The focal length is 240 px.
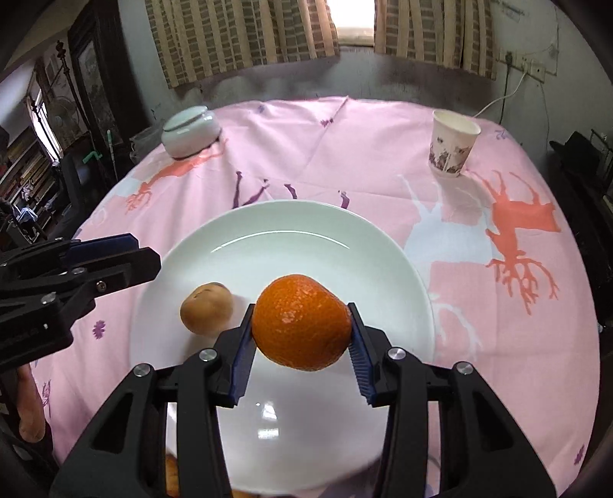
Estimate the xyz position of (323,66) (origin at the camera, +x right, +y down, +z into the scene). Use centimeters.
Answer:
(8.7, -78.0, 77.6)

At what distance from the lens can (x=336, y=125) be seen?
0.401 m

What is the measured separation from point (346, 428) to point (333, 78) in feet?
3.621

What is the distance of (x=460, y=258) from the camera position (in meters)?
0.200

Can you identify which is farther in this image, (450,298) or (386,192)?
(386,192)

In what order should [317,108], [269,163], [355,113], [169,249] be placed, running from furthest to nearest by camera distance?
[317,108] > [355,113] > [269,163] > [169,249]

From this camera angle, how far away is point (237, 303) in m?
0.207

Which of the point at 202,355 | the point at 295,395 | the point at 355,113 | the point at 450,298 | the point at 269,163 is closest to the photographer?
the point at 202,355

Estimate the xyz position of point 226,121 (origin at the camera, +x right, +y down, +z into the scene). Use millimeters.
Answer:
(-198, -332, 517)

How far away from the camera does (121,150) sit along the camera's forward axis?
1147 mm

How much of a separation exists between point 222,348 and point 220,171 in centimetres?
35.0

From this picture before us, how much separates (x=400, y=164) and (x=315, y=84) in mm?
825

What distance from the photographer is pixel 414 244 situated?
22.2cm

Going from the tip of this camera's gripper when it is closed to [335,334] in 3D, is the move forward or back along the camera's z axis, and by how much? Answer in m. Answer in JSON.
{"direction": "back", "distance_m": 0.040}

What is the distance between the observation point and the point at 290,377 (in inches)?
6.37

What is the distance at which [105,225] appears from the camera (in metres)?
0.338

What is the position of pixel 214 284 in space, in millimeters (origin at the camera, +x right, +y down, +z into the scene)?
(-69, 27, 173)

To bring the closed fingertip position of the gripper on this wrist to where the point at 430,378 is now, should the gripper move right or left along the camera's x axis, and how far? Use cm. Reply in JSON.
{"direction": "right", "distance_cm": 4.4}

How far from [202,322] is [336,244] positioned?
0.443 ft

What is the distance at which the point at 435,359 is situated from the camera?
152mm

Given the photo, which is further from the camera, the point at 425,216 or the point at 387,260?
the point at 425,216

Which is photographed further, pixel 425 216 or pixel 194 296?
pixel 425 216

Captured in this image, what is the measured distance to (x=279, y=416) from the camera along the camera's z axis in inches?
5.65

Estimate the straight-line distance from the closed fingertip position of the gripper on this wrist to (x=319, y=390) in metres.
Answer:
0.072

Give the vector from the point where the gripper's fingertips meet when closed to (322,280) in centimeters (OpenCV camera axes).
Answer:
(1.5, -1.0, 7.9)

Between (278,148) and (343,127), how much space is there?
130 mm

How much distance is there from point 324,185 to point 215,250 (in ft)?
0.529
